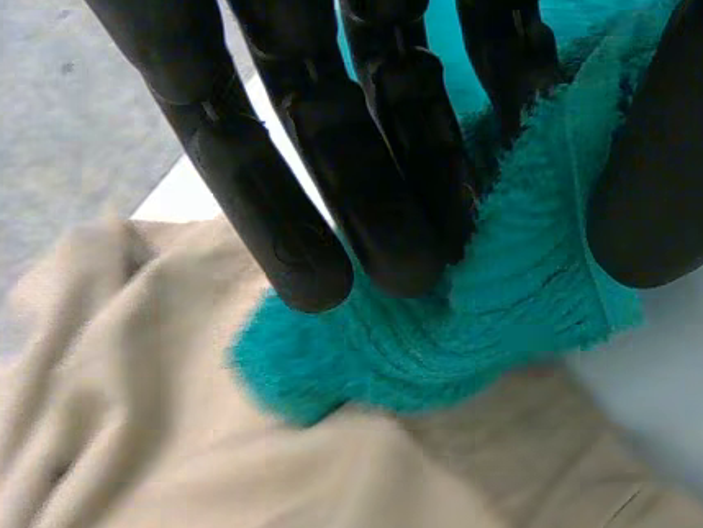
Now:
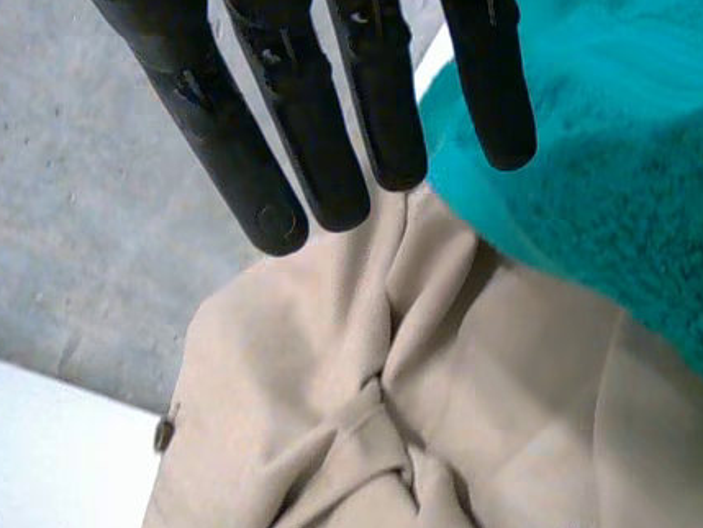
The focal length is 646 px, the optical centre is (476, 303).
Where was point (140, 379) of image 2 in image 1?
out of view
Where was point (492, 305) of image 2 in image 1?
[151, 498]
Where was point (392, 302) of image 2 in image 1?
[58, 463]
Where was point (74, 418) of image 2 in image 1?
out of view
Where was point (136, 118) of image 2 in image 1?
out of view
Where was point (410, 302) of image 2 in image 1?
[74, 471]
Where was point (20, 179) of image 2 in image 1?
out of view
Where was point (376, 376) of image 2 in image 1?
out of view
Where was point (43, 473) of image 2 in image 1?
out of view
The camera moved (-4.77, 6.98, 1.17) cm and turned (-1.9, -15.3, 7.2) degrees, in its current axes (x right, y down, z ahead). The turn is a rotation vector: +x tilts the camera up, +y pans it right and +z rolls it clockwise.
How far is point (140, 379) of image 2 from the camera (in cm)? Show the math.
In image 1: out of view, so can't triangulate
Depth by eye ≈ 56.3 cm
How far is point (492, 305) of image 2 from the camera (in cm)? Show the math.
In image 1: (151, 498)
Lens distortion: small
Corrected for the turn = (151, 498) rotated by (1.9, 15.3, -7.2) degrees = (370, 485)
Parallax in y = 485 - 305 = 180 px
Pixels from centre = 485 - 303 = 182 px
Depth = (focal length · move down - pixels from centre · move ahead) / parallax = (646 · 6.98 - 182 · 1.17) / 180 = (4509.08 - 212.94) / 180 = 4296.14 / 180 = 23.9 cm
